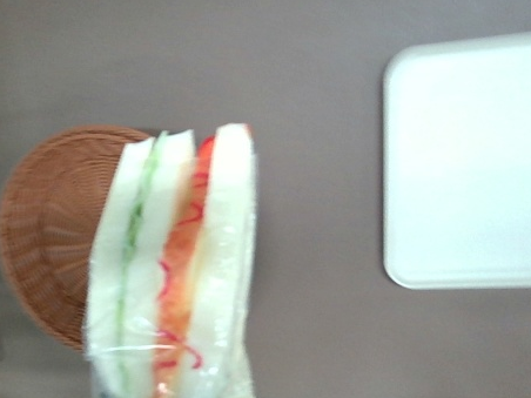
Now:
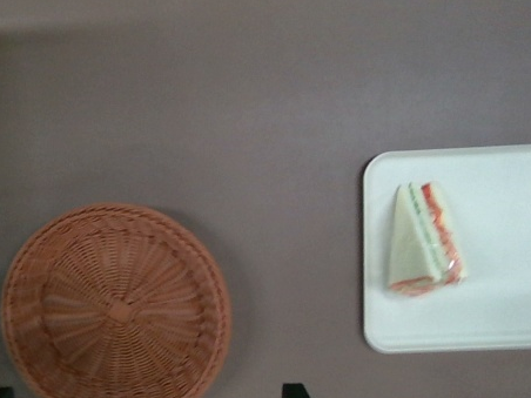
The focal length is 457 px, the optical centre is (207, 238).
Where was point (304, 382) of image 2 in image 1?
[319, 321]
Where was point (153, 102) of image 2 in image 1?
[138, 8]
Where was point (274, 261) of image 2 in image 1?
[280, 185]
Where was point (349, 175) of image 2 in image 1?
[368, 79]
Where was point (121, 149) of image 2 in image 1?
[108, 65]
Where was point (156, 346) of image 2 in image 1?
hidden
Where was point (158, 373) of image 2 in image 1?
hidden
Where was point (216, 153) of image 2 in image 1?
[211, 62]
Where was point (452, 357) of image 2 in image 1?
[492, 294]
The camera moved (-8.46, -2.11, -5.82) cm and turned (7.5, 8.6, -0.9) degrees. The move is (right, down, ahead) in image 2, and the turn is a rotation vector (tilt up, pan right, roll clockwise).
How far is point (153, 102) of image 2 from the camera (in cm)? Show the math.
Same point in image 1: (138, 8)
Lens distortion: small
With the camera's turn undone = (138, 8) rotated by (-7.5, -8.6, 0.9) degrees = (75, 71)
Shift in x = 75 - 153 = -78 px
Pixels from centre = 75 - 207 = -132 px
Depth = (focal length × move right - pixels from centre × move ahead) / shift = (457 × (-8.46) - (-132) × (-5.82)) / (-78) = (-3866.22 - 768.24) / (-78) = -4634.46 / (-78) = 59.4 cm
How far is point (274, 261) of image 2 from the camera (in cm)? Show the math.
Same point in image 1: (280, 185)
Lens distortion: small
With the camera's turn undone = (280, 185) rotated by (-7.5, -8.6, 0.9) degrees = (211, 246)
Shift in x = 211 - 274 = -63 px
Pixels from centre = 211 - 207 = 4 px
Depth = (focal length × move right - pixels from centre × move ahead) / shift = (457 × (-8.46) - 4 × (-5.82)) / (-63) = (-3866.22 - (-23.28)) / (-63) = -3842.94 / (-63) = 61.0 cm
